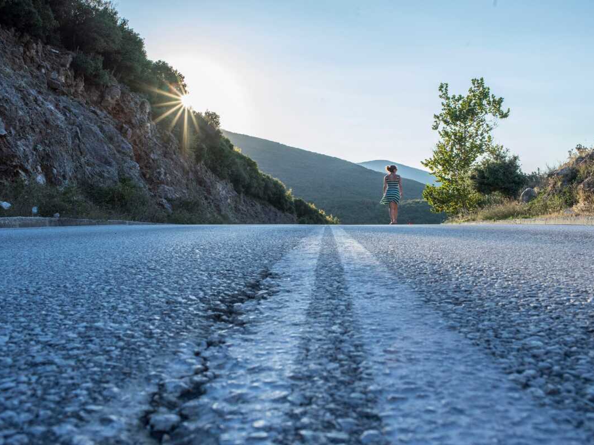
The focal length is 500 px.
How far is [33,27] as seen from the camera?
54.6 feet

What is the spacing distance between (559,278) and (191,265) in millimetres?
2067

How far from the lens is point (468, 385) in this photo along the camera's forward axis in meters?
1.03

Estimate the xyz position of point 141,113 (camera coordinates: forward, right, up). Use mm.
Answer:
(21568, -6683, 4681)

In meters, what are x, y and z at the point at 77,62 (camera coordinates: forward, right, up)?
(18.38, -8.06, 5.87)

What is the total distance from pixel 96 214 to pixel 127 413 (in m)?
12.9

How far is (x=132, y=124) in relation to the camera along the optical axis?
818 inches

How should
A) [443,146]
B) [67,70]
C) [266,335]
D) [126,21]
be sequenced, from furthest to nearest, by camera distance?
[443,146] → [126,21] → [67,70] → [266,335]

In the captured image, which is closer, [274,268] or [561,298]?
[561,298]

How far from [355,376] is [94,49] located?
21.5 meters

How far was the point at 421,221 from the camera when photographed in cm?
6744

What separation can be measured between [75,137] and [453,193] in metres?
22.3

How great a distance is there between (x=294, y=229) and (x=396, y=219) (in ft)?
28.7

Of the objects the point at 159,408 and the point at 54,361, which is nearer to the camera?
the point at 159,408

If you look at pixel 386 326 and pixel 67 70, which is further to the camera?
pixel 67 70

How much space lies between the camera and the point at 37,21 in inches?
650

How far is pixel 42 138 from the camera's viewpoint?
14113mm

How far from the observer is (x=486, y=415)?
88 centimetres

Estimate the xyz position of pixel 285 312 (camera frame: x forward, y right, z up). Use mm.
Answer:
(1736, -39, -311)

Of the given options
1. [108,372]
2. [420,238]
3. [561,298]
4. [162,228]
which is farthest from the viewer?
[162,228]

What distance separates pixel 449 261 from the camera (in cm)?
343

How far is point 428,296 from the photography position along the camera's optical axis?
2.08 meters

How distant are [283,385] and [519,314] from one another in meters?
1.01
